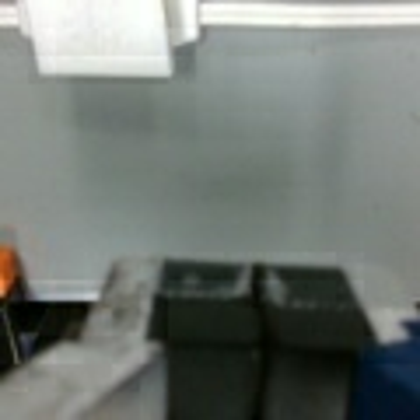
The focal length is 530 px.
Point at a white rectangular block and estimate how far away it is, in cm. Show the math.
Location: (68, 36)
Edge pixels: (33, 38), (166, 38)
Apparent size = 166 - 33 = 133 px
Actual size ≈ 4.1 cm
Depth = focal length * actual size / apparent size = 530 * 4.1 / 133 = 16.3 cm
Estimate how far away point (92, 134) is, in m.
0.20
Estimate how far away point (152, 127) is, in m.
0.20
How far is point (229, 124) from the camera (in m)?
0.20
